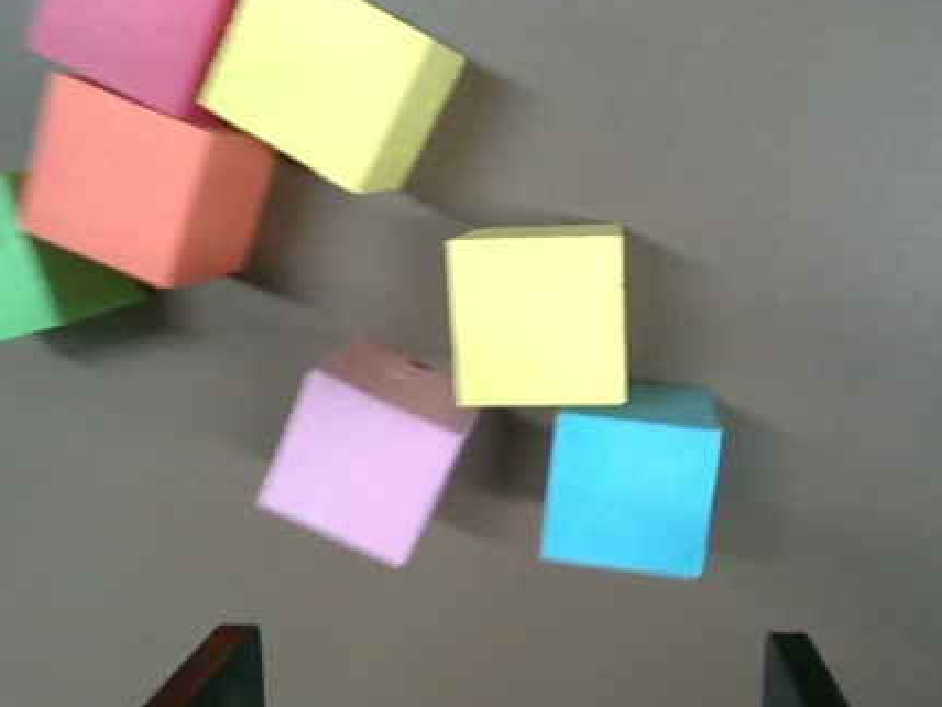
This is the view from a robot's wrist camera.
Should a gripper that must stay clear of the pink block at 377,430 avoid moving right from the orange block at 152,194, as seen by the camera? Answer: yes
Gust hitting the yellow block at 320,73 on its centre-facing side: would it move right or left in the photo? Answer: left
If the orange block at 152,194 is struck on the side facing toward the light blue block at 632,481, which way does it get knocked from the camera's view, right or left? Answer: left
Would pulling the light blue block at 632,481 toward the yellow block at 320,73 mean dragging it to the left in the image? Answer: yes
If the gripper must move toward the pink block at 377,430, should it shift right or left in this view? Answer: left
